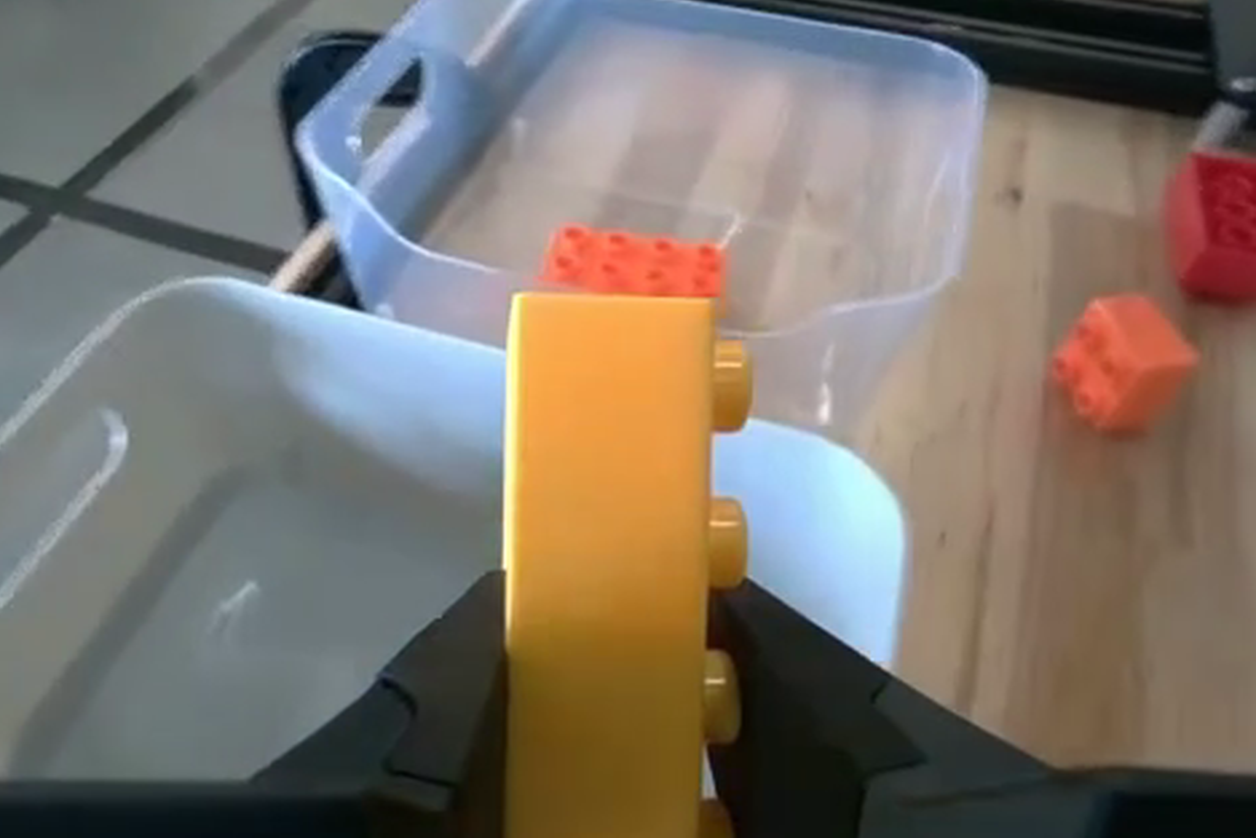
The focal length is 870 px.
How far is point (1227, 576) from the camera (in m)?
0.255
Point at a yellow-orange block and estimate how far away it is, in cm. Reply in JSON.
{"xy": [609, 566], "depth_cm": 8.5}
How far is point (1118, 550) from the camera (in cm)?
26.2
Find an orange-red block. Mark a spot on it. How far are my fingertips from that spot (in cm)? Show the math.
Where the fingertips would meet: at (615, 617), depth: about 11.0 cm
Orange-red block: at (636, 255), depth: about 30.6 cm
Ahead = object depth - fingertip depth = 30.6 - 11.0 = 19.6 cm
Right of the fingertips: about 2.6 cm
Down from the fingertips: about -9.3 cm
Straight-line distance = sqrt(ahead^2 + right^2 + down^2) = sqrt(19.6^2 + 2.6^2 + (-9.3)^2) = 21.8 cm
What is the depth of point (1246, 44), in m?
0.390
